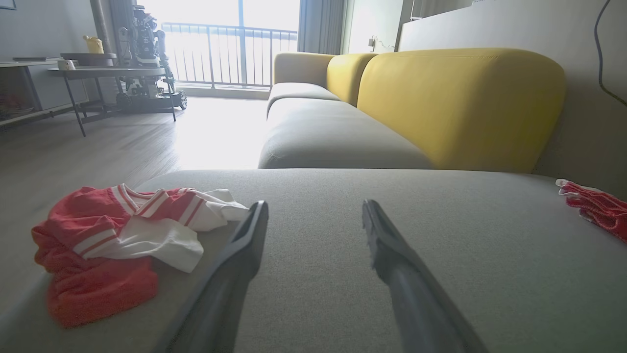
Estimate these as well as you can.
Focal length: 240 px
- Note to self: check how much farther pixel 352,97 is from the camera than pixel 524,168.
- 953 mm
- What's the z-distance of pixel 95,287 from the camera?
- 220 mm
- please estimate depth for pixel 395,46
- 1692 mm
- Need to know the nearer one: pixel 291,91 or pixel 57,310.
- Pixel 57,310
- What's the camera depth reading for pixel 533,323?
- 232 mm
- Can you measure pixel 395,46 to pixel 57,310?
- 1973 mm
